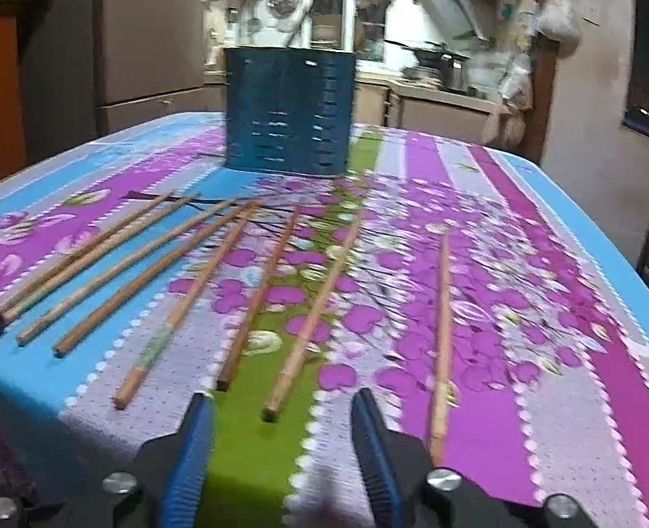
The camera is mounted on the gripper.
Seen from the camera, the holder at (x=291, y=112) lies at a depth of 0.414m.
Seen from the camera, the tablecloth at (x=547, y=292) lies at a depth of 0.271m.
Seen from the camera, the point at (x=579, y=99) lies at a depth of 1.297m.
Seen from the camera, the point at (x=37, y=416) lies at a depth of 0.141m.
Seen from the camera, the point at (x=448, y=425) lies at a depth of 0.160m.
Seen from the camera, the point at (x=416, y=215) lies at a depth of 0.369m.
